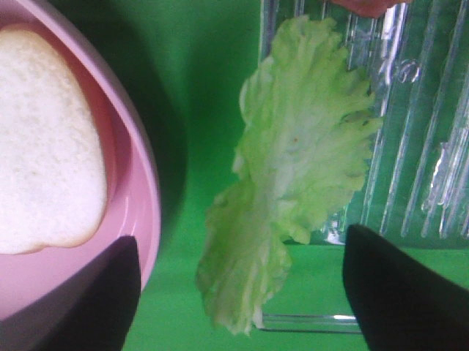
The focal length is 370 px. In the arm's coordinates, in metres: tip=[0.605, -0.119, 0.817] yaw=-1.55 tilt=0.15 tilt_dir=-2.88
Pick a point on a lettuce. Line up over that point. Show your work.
Lettuce: pixel (300, 167)
Spot straight below the gripper: (235, 257)
Gap right in the image ≈ 0.031 m
Gap up in the image ≈ 0.007 m
Image right, in the arm's axes = (cos(yaw), sin(yaw)) = (cos(-1.55), sin(-1.55)) = (0.021, -1.000)
Image up, in the arm's axes = (-sin(yaw), cos(yaw)) = (1.000, 0.021)
Move = gap right * image right + gap up * image up = 0.031 * (0.021, -1.000) + 0.007 * (1.000, 0.021) = (0.008, -0.031) m
Target = tip + move = (0.605, -0.119) + (0.008, -0.031) = (0.613, -0.150) m
Length of the move = sqrt(0.008^2 + (-0.031)^2) = 0.032 m
Already lined up (within 0.02 m)? 0.032 >= 0.02, so no
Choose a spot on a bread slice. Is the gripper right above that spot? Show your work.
Bread slice: pixel (53, 168)
Spot straight below the gripper: (235, 257)
Gap right in the image ≈ -0.071 m
Gap up in the image ≈ 0.010 m
Image right, in the arm's axes = (cos(yaw), sin(yaw)) = (cos(-1.55), sin(-1.55)) = (0.021, -1.000)
Image up, in the arm's axes = (-sin(yaw), cos(yaw)) = (1.000, 0.021)
Move = gap right * image right + gap up * image up = -0.071 * (0.021, -1.000) + 0.010 * (1.000, 0.021) = (0.009, 0.071) m
Target = tip + move = (0.605, -0.119) + (0.009, 0.071) = (0.614, -0.048) m
Length of the move = sqrt(0.009^2 + 0.071^2) = 0.072 m
Lined up (within 0.02 m)? 0.072 >= 0.02, so no
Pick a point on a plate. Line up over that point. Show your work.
Plate: pixel (30, 276)
Spot straight below the gripper: (235, 257)
Gap right in the image ≈ -0.105 m
Gap up in the image ≈ -0.066 m
Image right, in the arm's axes = (cos(yaw), sin(yaw)) = (cos(-1.55), sin(-1.55)) = (0.021, -1.000)
Image up, in the arm's axes = (-sin(yaw), cos(yaw)) = (1.000, 0.021)
Move = gap right * image right + gap up * image up = -0.105 * (0.021, -1.000) + (-0.066) * (1.000, 0.021) = (-0.068, 0.104) m
Target = tip + move = (0.605, -0.119) + (-0.068, 0.104) = (0.537, -0.015) m
Length of the move = sqrt((-0.068)^2 + 0.104^2) = 0.124 m
Already lined up (within 0.02 m)? 0.124 >= 0.02, so no
